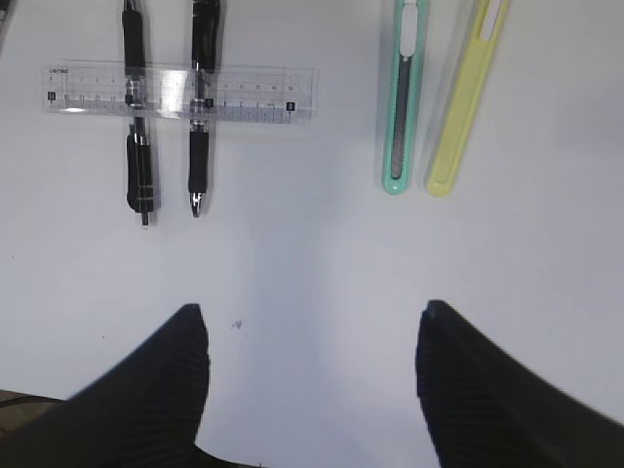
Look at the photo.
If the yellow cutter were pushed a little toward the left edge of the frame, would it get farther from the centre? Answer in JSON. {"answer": "no"}
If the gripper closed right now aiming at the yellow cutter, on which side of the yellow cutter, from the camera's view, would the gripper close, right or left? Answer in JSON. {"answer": "left"}
